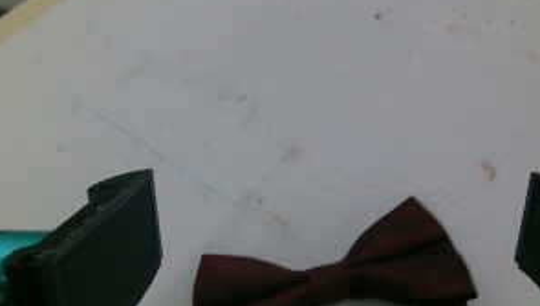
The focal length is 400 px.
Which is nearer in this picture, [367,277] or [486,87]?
[367,277]

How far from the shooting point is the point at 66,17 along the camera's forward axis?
0.345 m

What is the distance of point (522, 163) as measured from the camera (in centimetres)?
20.2

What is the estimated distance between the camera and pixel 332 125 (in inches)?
9.36

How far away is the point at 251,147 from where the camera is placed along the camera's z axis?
0.785ft

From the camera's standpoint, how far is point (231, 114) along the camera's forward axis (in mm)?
256

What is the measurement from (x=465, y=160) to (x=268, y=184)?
0.359ft

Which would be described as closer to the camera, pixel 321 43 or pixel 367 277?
pixel 367 277

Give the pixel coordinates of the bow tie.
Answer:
[332, 284]

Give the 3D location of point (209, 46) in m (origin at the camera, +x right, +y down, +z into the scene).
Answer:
(-0.043, -0.077, 0.295)

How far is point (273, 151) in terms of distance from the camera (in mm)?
235

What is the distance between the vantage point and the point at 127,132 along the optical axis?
263 millimetres

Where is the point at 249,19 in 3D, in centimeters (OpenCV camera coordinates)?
(-1.5, -10.1, 30.5)

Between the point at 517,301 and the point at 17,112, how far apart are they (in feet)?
1.073

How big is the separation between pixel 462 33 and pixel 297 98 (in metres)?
0.120

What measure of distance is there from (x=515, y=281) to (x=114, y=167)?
22.7 cm

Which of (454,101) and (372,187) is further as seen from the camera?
(454,101)

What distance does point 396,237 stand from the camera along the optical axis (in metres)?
0.177
